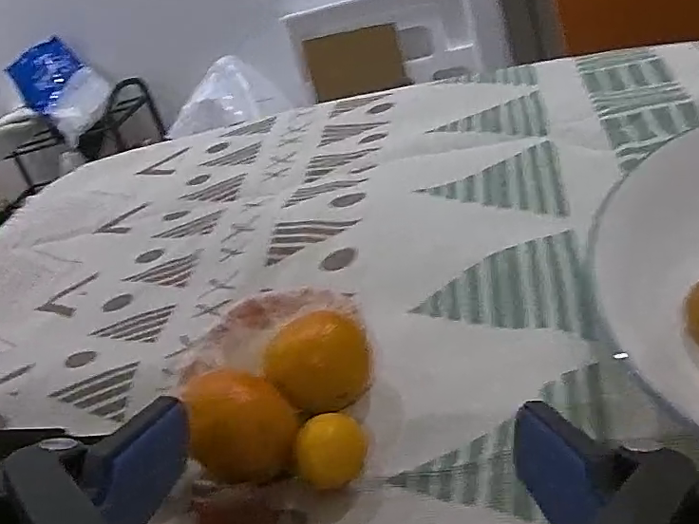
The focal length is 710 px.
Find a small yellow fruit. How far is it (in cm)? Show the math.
Location: (330, 449)
Endpoints: (331, 412), (331, 492)
Size in pixels = 492 - 412 = 80 px
Actual size ≈ 2.6 cm
Distance = focal length × actual size / size in pixels = 710 × 2.6 / 80 = 23.1 cm
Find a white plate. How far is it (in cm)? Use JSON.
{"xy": [661, 202], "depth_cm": 25.1}
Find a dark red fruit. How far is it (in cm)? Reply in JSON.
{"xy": [234, 520], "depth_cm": 20.6}
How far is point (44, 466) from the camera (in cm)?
8.2
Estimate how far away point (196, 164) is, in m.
0.506
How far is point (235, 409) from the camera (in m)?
0.227
